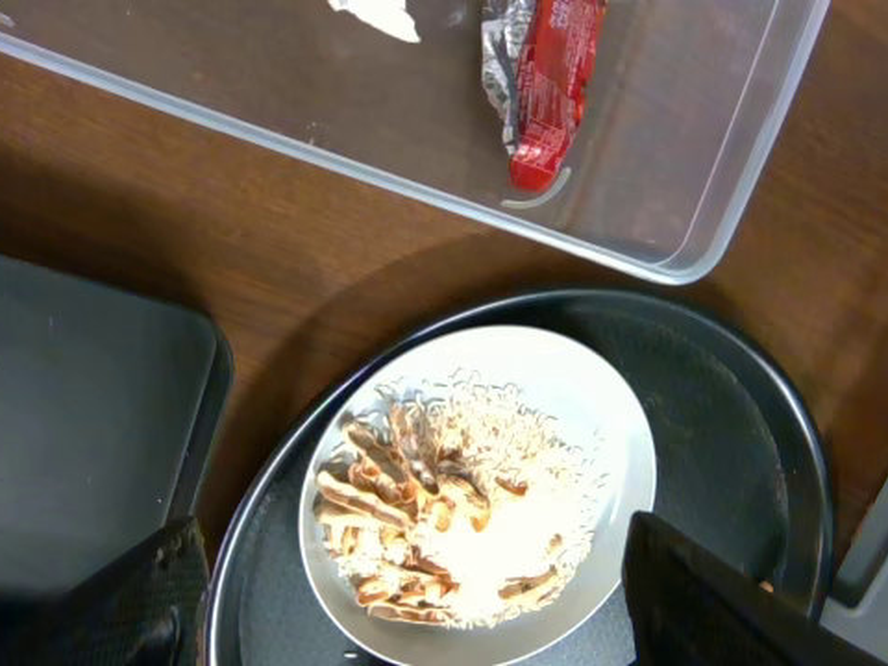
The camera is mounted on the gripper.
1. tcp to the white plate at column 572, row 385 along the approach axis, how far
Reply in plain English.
19.7 cm more.
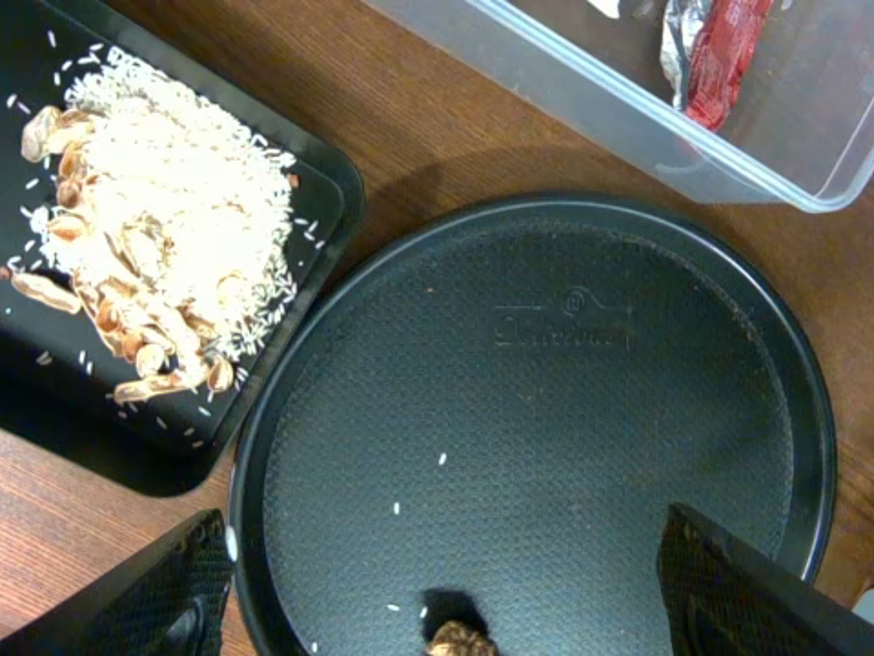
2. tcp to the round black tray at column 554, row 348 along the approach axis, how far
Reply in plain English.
23.3 cm more.
